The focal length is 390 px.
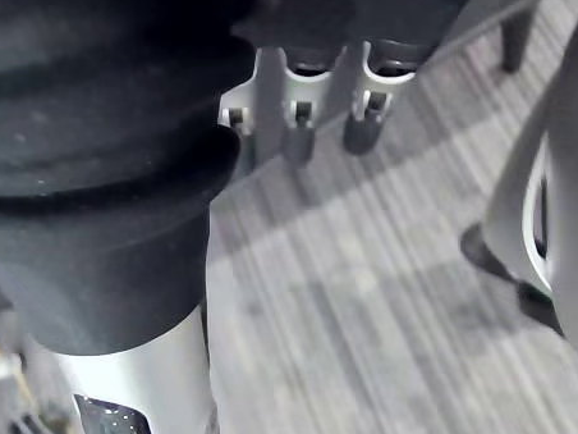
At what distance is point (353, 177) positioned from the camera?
66.2 cm

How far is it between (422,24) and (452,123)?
0.554 meters

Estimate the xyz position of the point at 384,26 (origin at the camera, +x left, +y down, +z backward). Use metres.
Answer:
(-0.021, -0.042, -0.086)

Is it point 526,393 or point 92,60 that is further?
point 526,393

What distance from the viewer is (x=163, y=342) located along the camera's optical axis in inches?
3.07

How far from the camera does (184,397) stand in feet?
0.293

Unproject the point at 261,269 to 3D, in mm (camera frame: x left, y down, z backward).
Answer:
(53, 101, -745)

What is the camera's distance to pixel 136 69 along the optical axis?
4.6cm

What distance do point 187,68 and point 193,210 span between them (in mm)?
24

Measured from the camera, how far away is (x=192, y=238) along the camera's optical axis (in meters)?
0.074

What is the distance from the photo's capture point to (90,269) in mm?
62

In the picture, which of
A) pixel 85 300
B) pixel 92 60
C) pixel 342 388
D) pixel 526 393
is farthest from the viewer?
pixel 342 388

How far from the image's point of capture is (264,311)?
742 mm

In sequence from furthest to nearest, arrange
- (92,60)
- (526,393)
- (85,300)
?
(526,393)
(85,300)
(92,60)

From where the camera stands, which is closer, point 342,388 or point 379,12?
point 379,12

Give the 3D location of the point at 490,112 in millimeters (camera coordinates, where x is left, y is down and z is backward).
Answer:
(-286, -150, -568)

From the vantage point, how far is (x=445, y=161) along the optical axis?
23.39 inches

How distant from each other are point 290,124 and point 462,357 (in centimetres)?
54.5

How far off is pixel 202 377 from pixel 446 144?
580 millimetres

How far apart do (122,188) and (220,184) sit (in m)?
0.018

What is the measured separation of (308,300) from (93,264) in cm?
65.5

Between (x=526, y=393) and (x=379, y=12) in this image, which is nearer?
(x=379, y=12)

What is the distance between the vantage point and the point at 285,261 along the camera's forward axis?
0.722 m
